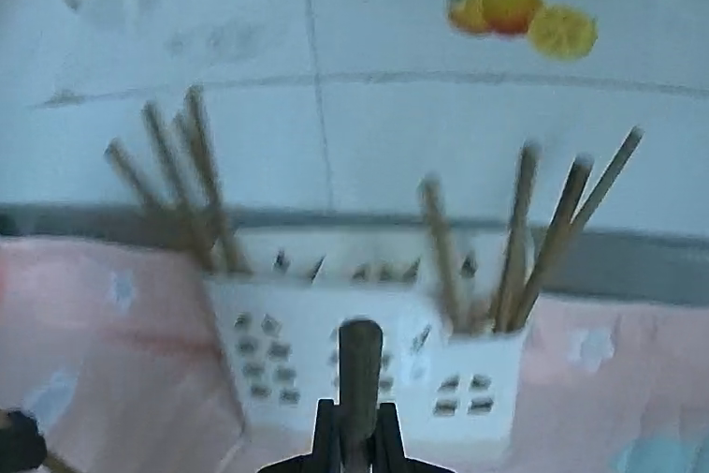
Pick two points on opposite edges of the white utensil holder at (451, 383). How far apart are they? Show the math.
Actual size ≈ 18.7 cm
Opposite edges: (213, 311), (519, 359)
Size in pixels = √((519 − 213)² + (359 − 311)²) = 310 px
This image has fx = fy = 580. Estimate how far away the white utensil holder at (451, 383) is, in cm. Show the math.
Distance from the camera = focal length × actual size ÷ size in pixels = 580 × 18.7 ÷ 310 = 35.0 cm
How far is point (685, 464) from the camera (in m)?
0.337
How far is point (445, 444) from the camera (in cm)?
36.3
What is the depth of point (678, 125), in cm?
33.7
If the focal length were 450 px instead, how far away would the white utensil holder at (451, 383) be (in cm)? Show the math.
Distance from the camera = focal length × actual size ÷ size in pixels = 450 × 18.7 ÷ 310 = 27.1 cm
